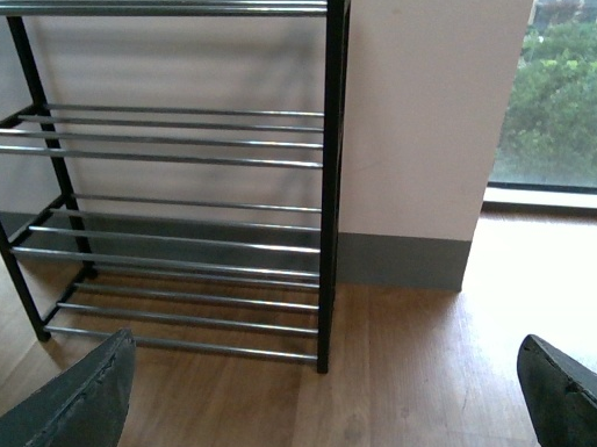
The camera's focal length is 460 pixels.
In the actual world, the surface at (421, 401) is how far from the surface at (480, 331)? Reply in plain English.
Best guess: 19.9 cm.
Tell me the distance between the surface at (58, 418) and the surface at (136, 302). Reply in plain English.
Straight line: 83.2 cm.
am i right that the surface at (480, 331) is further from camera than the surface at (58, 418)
yes
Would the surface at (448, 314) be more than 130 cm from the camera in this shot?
no
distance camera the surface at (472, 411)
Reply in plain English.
66.0 cm.
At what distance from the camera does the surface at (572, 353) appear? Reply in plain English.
Roughly 75.7 cm.
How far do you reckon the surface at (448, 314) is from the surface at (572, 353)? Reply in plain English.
Best guess: 20.2 cm.
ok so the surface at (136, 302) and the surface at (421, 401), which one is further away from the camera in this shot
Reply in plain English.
The surface at (136, 302), it's more distant.
